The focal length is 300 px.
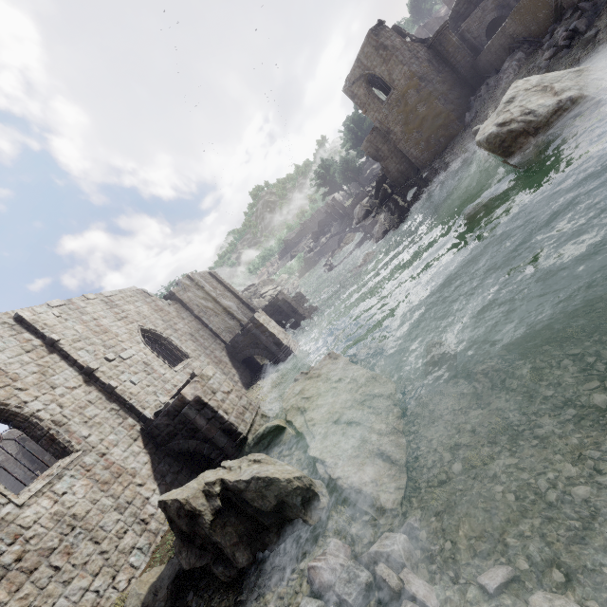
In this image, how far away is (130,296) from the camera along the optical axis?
18.2 metres

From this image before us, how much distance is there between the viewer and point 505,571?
3971 mm

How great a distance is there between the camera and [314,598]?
5117 millimetres

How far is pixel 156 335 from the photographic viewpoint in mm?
17406

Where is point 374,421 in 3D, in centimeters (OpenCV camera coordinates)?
(184, 307, 790)

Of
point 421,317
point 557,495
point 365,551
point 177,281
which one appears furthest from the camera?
point 177,281

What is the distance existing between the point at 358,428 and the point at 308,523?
252cm

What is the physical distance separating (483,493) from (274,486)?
3919 millimetres

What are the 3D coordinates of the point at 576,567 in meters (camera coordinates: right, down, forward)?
(3.25, 3.15, 3.62)

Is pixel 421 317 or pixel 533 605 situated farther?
pixel 421 317

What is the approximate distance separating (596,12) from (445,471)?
24.3 m

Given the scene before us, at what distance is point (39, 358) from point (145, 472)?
18.8 ft

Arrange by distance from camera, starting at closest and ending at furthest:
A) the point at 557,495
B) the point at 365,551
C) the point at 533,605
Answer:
the point at 533,605
the point at 557,495
the point at 365,551

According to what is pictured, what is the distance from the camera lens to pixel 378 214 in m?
37.8

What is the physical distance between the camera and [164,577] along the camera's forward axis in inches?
291

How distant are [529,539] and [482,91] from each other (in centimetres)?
2966

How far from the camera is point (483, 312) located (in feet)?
30.7

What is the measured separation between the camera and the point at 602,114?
1154 cm

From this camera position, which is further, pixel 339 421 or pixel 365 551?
pixel 339 421

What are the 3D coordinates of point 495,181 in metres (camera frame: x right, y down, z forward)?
(10.86, -6.89, 17.16)

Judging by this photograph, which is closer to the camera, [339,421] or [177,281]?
[339,421]

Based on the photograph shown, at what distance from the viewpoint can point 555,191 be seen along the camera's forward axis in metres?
11.7

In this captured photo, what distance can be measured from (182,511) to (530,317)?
958cm
